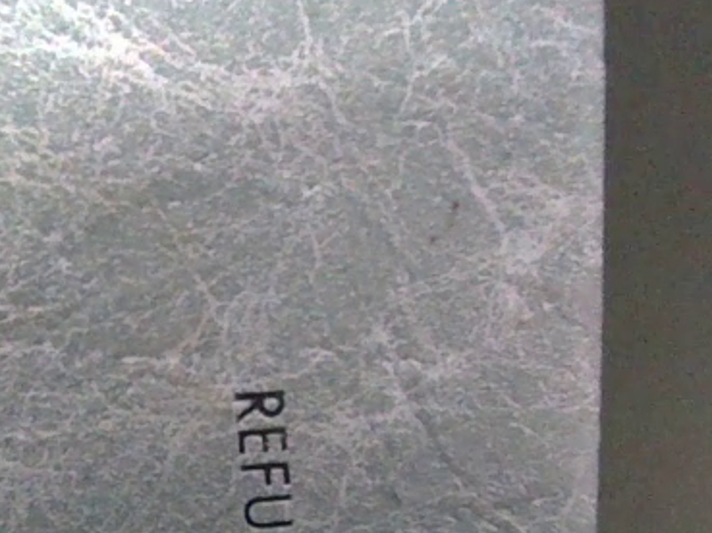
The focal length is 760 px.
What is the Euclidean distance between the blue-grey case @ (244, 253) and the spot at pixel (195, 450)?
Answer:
1.8 cm.
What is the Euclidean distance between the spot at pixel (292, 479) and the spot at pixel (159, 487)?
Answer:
1.2 cm.
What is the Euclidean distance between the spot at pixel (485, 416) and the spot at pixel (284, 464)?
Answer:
1.9 cm.
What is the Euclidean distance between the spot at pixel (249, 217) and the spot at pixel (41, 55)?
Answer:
2.2 cm.
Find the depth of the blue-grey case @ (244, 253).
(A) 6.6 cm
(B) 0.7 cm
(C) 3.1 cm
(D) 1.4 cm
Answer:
(A)
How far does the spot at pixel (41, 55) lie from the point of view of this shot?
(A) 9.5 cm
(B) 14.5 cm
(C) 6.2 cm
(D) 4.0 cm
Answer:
(C)
